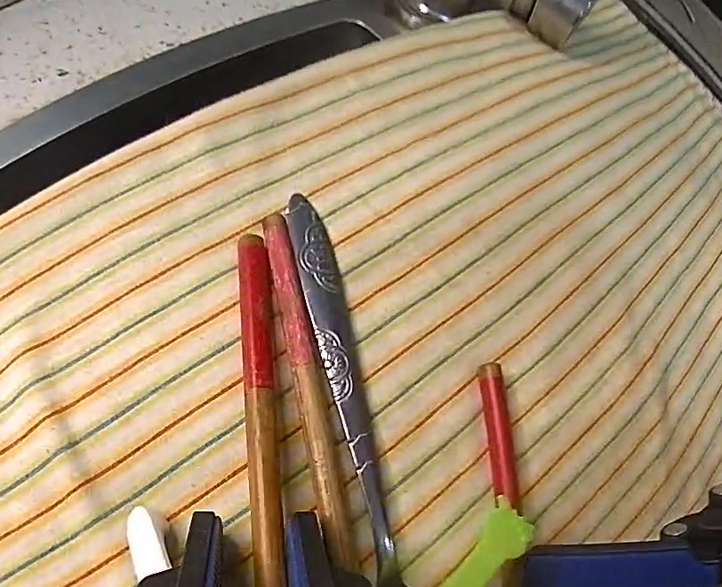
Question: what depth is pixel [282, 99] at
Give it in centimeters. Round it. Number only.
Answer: 18

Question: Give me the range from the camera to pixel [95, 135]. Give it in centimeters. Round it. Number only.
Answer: 20

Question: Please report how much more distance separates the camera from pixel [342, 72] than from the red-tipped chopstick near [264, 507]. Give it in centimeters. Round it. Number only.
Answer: 7

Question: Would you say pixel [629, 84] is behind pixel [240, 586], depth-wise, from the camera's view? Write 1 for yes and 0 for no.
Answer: 1

